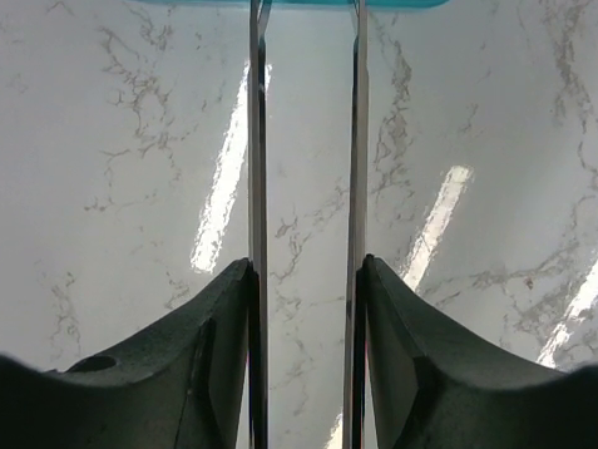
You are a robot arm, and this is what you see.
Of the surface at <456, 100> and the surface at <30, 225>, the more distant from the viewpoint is the surface at <30, 225>.
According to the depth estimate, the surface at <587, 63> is 274 mm from the camera.
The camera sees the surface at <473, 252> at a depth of 319 mm.
